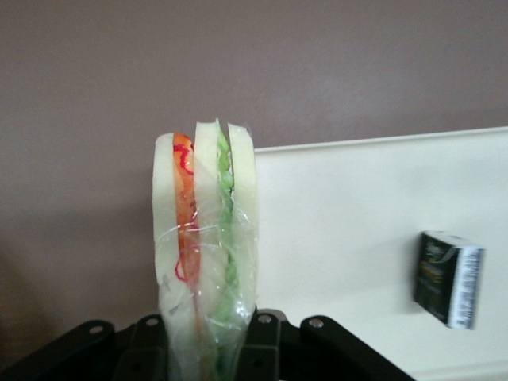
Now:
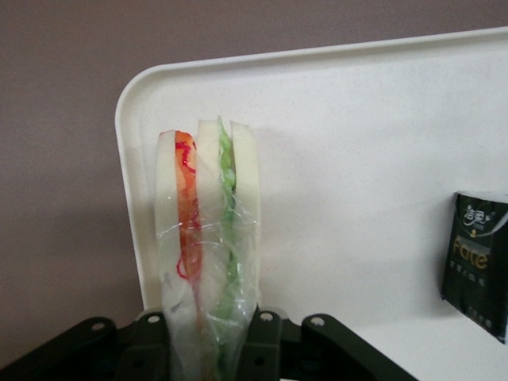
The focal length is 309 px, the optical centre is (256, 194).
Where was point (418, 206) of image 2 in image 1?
[398, 241]
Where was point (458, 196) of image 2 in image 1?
[423, 235]
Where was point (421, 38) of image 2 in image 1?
[401, 134]
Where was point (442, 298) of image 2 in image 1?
[413, 300]
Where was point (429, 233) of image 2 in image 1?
[404, 258]
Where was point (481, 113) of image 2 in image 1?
[438, 180]
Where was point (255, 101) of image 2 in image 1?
[293, 171]
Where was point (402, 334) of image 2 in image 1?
[386, 326]
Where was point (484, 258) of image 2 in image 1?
[440, 276]
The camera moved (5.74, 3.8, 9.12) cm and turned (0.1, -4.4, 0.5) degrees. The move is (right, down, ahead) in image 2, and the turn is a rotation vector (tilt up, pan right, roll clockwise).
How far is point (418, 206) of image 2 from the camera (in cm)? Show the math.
Same point in image 1: (398, 241)
Lens distortion: small
Corrected for the turn = (398, 241) rotated by (-0.1, 4.4, -0.5) degrees = (428, 242)
Parallax in y = 242 − 206 = 36 px
Pixels from centre = 242 − 194 = 48 px
Depth = (focal length × move down − pixels from centre × move ahead) ÷ parallax = (309 × 3.8 − 48 × 9.12) ÷ 36 = (1174.2 − 437.76) ÷ 36 = 736.44 ÷ 36 = 20.5 cm
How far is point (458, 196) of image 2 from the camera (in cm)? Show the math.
Same point in image 1: (423, 235)
Lens distortion: small
Corrected for the turn = (423, 235) rotated by (-0.1, 4.4, -0.5) degrees = (455, 236)
Parallax in y = 236 − 196 = 40 px
Pixels from centre = 236 − 194 = 42 px
Depth = (focal length × move down − pixels from centre × move ahead) ÷ parallax = (309 × 3.8 − 42 × 9.12) ÷ 40 = (1174.2 − 383.04) ÷ 40 = 791.16 ÷ 40 = 19.8 cm
